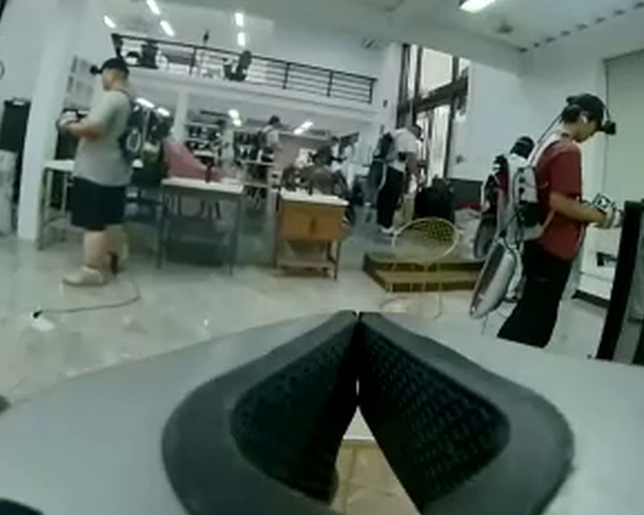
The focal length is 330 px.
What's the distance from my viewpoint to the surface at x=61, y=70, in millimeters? 2498
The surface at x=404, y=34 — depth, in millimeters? 2976
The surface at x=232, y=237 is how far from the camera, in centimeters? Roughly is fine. 314
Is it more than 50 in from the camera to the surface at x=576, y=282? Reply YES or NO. YES
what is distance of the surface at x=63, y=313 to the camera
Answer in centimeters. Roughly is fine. 186
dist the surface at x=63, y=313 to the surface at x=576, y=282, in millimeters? 4158
